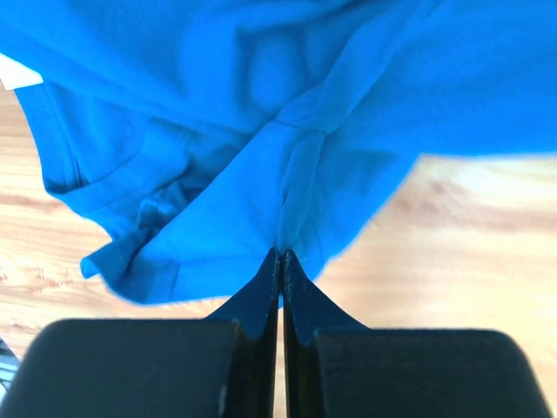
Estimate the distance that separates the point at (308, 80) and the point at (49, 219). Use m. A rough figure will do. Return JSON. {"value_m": 0.22}
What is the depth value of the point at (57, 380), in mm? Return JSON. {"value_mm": 30}
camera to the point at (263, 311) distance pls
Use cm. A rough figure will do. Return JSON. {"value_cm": 8}
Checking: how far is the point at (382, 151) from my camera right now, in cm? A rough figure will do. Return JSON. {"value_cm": 15}
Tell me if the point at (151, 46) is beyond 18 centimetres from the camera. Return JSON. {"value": false}
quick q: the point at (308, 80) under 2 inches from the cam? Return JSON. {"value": false}
